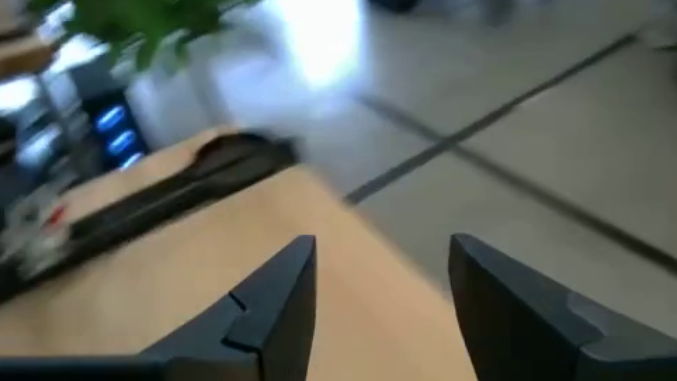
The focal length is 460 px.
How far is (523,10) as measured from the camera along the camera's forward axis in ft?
10.425

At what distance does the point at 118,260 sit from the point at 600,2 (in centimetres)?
357.5

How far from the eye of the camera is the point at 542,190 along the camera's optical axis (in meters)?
1.797

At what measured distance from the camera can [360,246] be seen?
385 mm

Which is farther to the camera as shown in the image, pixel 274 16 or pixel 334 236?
pixel 274 16

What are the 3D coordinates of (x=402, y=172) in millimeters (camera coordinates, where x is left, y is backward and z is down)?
(-285, -2027, -82)

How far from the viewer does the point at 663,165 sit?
5.937 feet

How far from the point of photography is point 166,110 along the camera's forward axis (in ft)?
9.045

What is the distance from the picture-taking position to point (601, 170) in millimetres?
1834

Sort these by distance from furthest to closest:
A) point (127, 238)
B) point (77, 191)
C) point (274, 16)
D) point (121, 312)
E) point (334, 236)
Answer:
point (274, 16) > point (77, 191) > point (127, 238) > point (121, 312) > point (334, 236)

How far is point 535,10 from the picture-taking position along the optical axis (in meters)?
3.147

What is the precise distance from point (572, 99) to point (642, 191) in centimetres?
72.5

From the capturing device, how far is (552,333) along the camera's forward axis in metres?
0.063

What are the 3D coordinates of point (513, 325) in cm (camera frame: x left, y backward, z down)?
(-2.9, -7.4, 2.2)

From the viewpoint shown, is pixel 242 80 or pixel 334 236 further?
pixel 242 80

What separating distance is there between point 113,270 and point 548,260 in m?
1.382

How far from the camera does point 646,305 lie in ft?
4.466

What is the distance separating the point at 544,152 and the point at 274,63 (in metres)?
1.837

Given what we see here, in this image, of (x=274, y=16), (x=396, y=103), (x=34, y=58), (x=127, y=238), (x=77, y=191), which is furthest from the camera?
(x=274, y=16)

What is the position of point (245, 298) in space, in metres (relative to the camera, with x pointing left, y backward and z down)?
(0.015, -0.075, 0.018)

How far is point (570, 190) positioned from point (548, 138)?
0.361 meters

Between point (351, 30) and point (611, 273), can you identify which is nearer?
point (611, 273)

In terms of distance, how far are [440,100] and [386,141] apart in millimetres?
458
